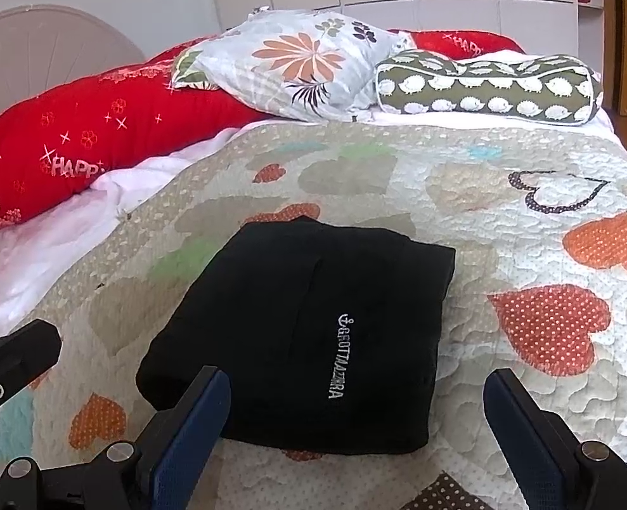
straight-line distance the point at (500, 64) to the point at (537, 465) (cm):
77
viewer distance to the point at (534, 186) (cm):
38
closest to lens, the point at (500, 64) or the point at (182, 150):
point at (500, 64)
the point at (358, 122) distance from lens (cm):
67
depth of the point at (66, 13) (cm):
126
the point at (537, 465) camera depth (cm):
7
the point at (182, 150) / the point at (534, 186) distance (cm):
68
